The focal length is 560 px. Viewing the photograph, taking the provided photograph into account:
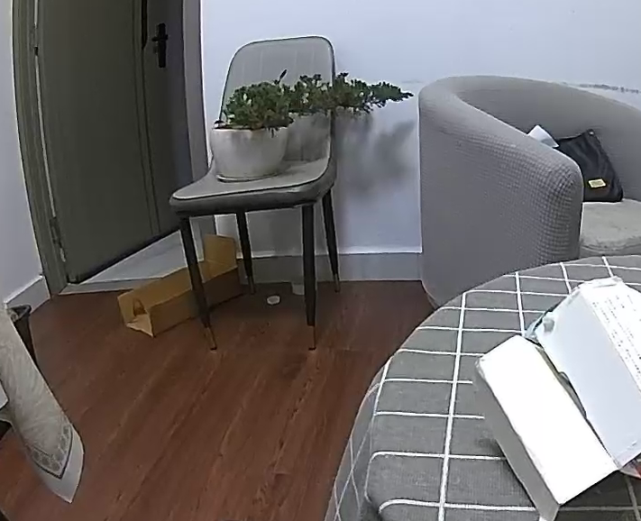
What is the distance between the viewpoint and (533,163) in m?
0.92

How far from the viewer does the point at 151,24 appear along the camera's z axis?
2549 millimetres

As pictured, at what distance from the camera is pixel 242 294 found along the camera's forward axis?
1.89 meters

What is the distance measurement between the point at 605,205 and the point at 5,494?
1600 millimetres

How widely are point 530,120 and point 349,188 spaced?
24.59 inches

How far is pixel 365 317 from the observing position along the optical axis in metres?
1.61

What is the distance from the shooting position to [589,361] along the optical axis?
19.4 cm

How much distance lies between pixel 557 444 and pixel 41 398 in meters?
0.56

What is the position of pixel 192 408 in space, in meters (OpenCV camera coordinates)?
(-0.313, 0.331, 1.260)

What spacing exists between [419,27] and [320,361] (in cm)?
103.4

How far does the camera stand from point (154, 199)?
9.065 feet

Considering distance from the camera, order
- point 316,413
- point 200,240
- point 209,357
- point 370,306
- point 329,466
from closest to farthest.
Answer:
1. point 329,466
2. point 316,413
3. point 209,357
4. point 370,306
5. point 200,240

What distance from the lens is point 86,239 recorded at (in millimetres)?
2411

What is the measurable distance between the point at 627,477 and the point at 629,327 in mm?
70

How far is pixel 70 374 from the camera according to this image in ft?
5.00

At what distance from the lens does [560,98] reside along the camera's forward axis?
1.44 m

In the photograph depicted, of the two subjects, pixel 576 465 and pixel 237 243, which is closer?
pixel 576 465

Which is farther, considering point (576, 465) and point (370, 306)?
point (370, 306)

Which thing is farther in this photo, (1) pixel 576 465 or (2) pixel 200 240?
(2) pixel 200 240

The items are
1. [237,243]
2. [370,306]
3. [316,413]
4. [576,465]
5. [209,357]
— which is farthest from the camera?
[237,243]

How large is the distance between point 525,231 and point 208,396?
0.82m

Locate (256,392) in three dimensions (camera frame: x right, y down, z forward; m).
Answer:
(-0.158, 0.304, 1.291)

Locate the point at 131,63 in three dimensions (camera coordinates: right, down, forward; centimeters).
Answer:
(-96.4, -97.4, 249.3)
